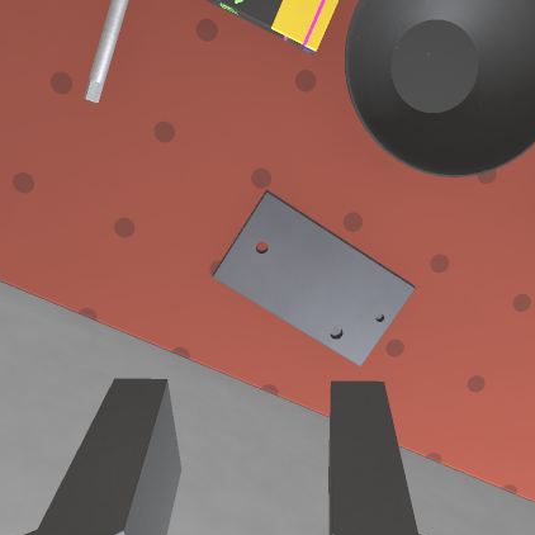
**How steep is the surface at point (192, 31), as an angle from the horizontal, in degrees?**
0°

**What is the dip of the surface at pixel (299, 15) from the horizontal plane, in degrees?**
0°

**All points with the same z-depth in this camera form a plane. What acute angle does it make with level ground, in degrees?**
12°

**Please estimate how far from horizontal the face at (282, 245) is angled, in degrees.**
0°

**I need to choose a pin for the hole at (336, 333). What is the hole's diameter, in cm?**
0.8 cm

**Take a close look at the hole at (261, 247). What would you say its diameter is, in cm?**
0.7 cm

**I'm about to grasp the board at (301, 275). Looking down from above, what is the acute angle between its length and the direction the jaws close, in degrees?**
33°

